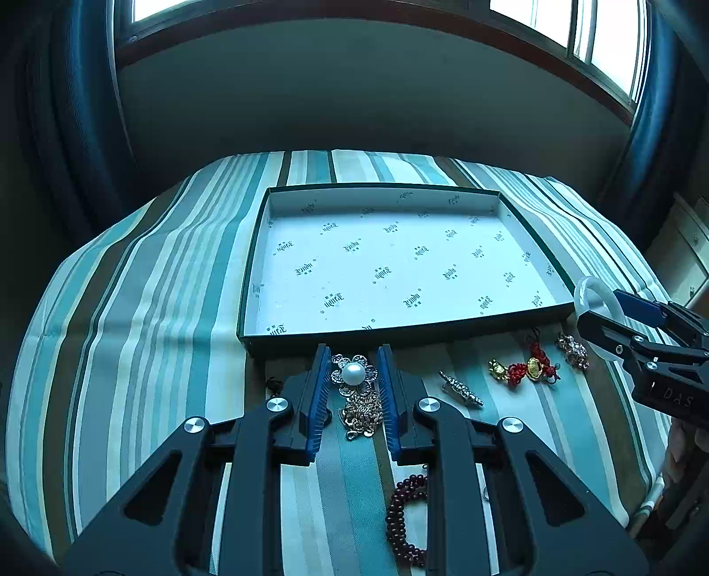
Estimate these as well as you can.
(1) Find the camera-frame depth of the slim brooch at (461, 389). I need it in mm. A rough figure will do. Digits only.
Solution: 183
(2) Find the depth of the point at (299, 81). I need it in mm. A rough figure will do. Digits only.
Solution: 560
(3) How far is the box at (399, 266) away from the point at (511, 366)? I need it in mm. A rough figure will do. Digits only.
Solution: 150
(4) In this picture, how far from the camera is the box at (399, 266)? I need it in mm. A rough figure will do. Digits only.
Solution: 280
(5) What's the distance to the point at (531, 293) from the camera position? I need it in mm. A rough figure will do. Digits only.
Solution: 263
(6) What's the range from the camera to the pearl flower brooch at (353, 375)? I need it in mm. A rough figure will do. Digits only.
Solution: 117
